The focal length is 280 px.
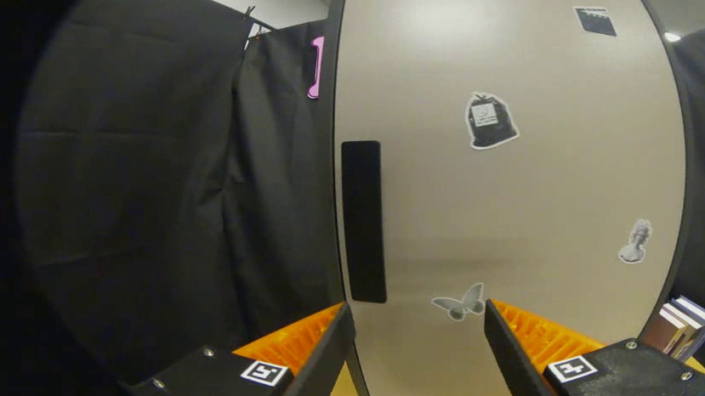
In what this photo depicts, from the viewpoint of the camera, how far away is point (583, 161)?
169 mm

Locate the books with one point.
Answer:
(683, 329)

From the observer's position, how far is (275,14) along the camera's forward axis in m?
1.514

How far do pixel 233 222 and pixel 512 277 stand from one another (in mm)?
1085

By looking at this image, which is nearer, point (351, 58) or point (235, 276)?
point (351, 58)

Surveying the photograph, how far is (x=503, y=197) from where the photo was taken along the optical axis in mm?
199

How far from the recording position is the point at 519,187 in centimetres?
19.3

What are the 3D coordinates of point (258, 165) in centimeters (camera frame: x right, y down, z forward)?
(-39.2, -14.5, 109.0)

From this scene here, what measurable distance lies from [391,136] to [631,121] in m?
0.224

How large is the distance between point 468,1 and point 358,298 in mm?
344

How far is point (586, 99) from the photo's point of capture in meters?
0.159

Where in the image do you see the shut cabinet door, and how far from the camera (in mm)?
(510, 166), 193 mm

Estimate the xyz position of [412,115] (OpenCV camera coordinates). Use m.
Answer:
(0.047, -0.077, 0.215)

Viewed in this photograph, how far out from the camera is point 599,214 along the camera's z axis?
6.63 inches

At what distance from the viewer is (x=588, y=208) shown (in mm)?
172

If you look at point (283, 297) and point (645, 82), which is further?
point (283, 297)

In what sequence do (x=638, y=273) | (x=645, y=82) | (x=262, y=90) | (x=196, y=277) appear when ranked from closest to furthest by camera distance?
(x=645, y=82), (x=638, y=273), (x=196, y=277), (x=262, y=90)

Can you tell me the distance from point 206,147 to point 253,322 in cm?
86.0

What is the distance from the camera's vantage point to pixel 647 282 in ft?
0.487
